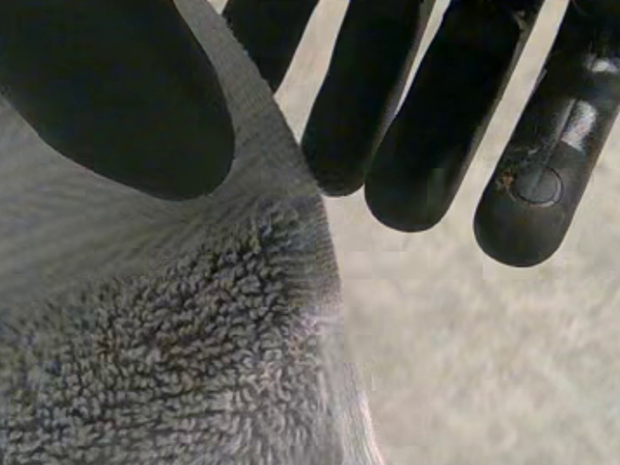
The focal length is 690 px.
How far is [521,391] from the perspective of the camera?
67.2 cm

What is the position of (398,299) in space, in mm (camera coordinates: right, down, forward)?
(90, 68, 696)

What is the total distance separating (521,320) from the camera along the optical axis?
664mm

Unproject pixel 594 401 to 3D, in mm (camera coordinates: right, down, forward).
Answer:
(274, 163, 653)

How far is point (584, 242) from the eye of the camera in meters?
0.64

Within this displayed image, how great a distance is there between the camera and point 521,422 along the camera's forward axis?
67.6cm

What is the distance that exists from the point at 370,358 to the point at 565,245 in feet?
0.74

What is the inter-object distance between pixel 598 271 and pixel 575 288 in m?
0.03

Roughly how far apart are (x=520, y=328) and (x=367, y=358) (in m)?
0.16

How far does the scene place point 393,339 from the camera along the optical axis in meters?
0.70

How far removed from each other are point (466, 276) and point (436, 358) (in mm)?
90

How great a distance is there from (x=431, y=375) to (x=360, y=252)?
5.72 inches

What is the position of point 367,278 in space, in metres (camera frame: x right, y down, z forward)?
(0.059, 0.047, 0.703)

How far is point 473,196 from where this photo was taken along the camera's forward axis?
0.66 m

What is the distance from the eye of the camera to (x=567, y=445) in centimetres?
66.5

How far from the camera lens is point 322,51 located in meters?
0.69

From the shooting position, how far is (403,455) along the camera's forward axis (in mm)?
715
